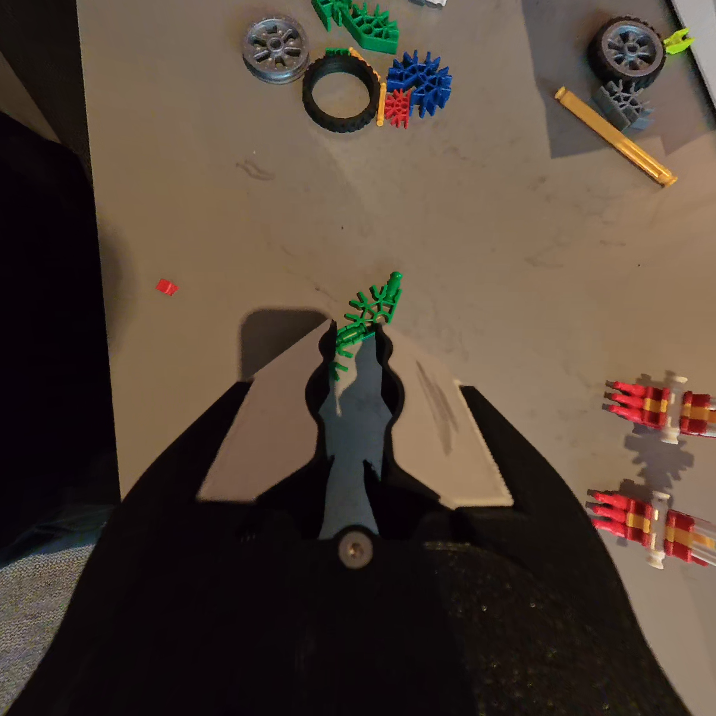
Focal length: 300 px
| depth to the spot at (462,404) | 8.8 cm |
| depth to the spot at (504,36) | 18.8 cm |
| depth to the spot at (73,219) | 19.4 cm |
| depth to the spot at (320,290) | 16.3 cm |
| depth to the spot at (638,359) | 16.7 cm |
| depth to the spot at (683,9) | 19.2 cm |
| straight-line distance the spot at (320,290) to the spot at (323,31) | 16.2 cm |
